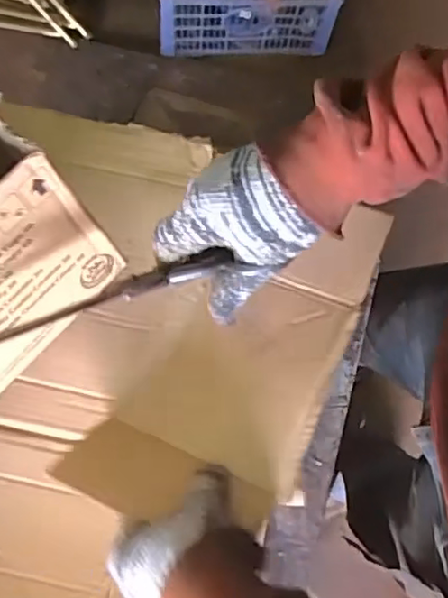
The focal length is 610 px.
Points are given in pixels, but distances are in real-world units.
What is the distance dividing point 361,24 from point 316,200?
4.058 feet

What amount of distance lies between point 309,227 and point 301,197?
0.080 ft

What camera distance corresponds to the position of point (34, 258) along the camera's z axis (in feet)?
1.410

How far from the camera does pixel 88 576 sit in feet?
1.710

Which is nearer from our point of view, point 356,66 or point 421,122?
point 421,122

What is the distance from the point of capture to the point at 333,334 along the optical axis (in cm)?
53.3

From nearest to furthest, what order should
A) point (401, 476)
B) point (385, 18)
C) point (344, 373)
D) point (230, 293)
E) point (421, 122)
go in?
point (421, 122), point (230, 293), point (344, 373), point (401, 476), point (385, 18)

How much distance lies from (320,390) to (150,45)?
45.32 inches

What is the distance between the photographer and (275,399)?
529 mm

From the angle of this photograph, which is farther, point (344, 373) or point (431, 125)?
point (344, 373)

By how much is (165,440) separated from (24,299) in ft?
0.569

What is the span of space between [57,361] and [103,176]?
0.183 metres

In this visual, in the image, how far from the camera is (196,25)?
132.6cm

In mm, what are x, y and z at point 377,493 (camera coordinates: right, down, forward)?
(208, 263, 843)

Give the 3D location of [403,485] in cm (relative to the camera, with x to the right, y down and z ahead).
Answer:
(24.8, 25.7, 85.7)

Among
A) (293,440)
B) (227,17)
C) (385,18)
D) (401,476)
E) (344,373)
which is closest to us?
(293,440)

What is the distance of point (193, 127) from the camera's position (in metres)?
1.351

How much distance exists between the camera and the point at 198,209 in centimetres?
39.5

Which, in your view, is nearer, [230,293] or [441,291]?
[230,293]

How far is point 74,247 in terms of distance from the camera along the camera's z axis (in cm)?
45.4

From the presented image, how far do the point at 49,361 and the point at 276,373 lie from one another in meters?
0.204

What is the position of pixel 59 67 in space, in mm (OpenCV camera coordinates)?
(-368, -520, 1346)

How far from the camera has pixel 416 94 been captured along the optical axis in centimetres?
35.6
